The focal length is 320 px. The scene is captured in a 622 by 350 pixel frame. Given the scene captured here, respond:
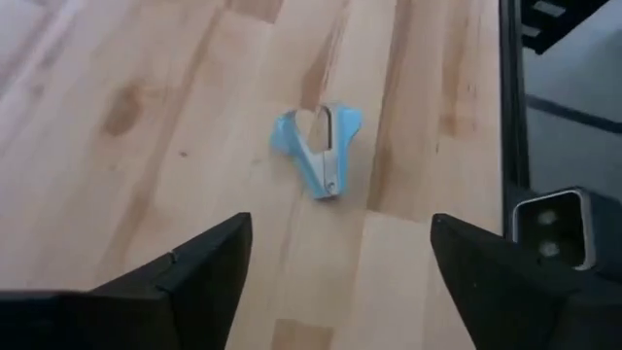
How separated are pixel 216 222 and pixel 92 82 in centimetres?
11.7

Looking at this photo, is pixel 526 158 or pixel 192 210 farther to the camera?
pixel 526 158

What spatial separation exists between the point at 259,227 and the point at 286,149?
49 millimetres

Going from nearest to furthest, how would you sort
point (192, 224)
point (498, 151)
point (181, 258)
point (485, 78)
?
point (181, 258), point (192, 224), point (498, 151), point (485, 78)

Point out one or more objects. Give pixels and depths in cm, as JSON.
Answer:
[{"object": "remover", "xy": [329, 169], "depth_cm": 18.3}]

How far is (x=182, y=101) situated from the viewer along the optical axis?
19.6cm

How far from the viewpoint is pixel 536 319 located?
0.206 ft

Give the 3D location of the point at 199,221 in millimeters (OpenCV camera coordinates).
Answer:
(-63, 24, 174)

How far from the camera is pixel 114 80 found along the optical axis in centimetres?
19.3

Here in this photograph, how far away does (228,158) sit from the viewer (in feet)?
0.619

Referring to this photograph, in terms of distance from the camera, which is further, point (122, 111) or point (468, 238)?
point (122, 111)

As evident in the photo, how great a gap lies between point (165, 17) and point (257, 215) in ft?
0.502

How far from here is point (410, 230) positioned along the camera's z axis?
0.636 ft

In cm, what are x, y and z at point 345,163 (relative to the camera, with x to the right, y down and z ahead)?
(1.9, -0.8, 18.4)

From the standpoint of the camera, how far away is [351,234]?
186 millimetres

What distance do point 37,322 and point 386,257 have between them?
0.559ft

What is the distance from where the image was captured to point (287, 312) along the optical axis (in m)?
0.166

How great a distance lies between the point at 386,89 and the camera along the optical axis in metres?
0.228
